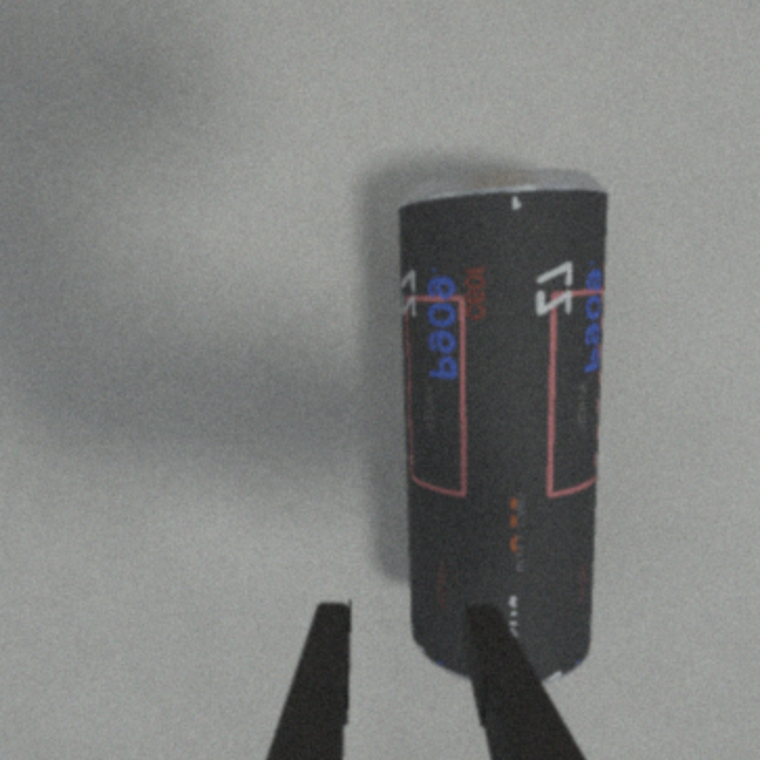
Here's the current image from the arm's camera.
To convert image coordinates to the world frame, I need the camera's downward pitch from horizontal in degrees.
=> 75
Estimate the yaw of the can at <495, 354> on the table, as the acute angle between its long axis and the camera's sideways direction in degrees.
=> 88
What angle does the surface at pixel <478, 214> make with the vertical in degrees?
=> 80
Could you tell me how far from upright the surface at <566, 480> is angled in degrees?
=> 51
